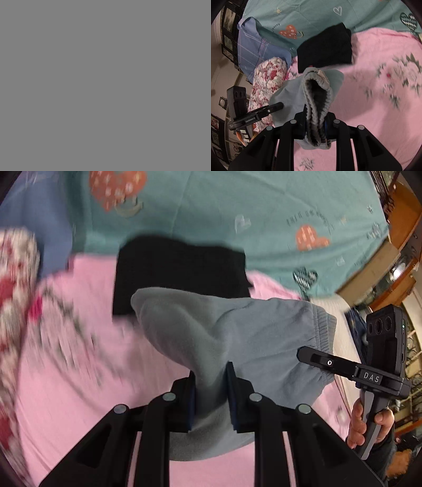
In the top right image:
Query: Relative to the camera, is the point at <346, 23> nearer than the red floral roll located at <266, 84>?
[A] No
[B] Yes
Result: B
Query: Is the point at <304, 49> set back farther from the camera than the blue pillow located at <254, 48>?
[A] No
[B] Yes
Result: A
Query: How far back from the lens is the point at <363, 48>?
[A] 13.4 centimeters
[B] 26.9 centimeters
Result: B
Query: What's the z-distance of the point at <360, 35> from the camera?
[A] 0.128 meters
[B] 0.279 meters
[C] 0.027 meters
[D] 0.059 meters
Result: B
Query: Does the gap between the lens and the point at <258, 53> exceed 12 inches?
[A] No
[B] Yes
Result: B
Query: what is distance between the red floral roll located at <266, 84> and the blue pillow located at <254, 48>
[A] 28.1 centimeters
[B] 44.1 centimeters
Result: B
